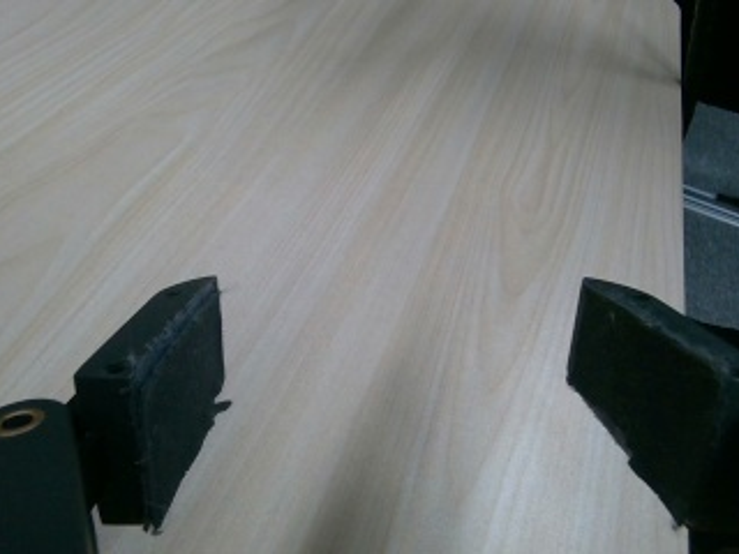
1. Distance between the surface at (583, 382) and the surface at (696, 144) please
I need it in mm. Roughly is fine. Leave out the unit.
1786
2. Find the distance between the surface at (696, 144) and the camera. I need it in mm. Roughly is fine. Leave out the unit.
1547
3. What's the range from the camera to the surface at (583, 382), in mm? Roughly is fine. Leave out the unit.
97
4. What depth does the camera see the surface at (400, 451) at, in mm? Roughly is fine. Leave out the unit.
157
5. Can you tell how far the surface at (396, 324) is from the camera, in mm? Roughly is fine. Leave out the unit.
185
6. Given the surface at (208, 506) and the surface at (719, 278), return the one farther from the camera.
surface at (719, 278)
